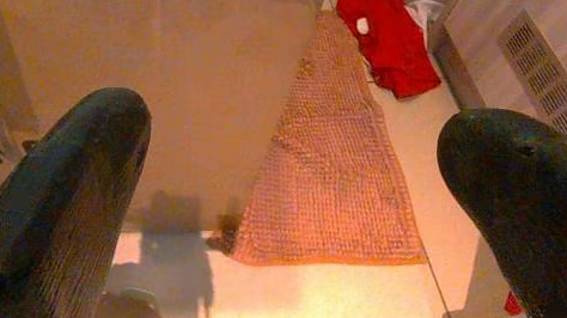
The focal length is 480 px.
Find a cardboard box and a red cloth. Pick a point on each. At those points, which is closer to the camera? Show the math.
Cardboard box: at (202, 28), depth ~ 31.6 cm
Red cloth: at (394, 49), depth ~ 88.2 cm
Comparison: 31.6 < 88.2
Closer: cardboard box
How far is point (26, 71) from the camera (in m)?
0.34
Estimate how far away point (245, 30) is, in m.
0.32
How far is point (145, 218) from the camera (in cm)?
61.7
